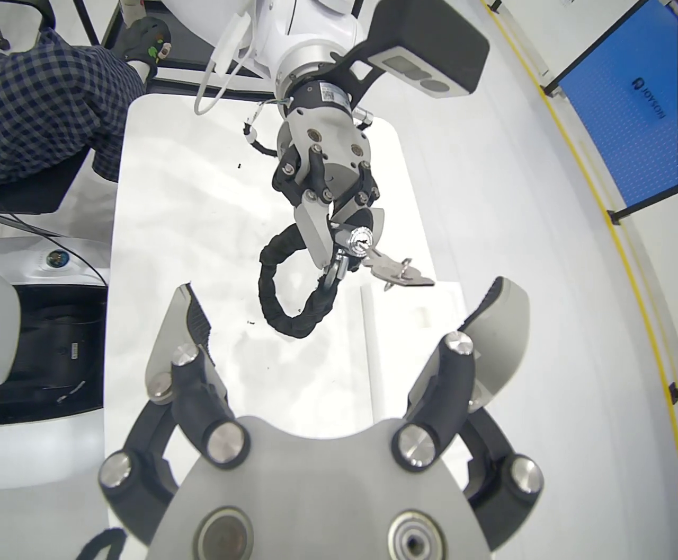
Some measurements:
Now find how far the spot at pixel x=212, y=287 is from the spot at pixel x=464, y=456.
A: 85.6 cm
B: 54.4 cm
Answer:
B
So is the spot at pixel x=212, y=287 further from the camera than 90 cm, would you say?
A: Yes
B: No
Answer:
B
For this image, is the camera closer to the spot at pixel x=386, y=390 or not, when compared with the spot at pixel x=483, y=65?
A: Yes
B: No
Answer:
B
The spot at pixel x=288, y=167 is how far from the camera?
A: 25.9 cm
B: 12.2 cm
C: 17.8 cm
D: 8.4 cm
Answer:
C
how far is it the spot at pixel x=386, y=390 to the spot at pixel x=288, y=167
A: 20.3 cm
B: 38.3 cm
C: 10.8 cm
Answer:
B
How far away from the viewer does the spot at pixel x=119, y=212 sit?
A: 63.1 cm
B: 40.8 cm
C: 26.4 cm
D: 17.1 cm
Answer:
B
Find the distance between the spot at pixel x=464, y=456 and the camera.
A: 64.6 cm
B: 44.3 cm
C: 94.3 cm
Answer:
B
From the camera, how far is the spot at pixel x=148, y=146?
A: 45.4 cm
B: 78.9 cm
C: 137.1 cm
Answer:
A
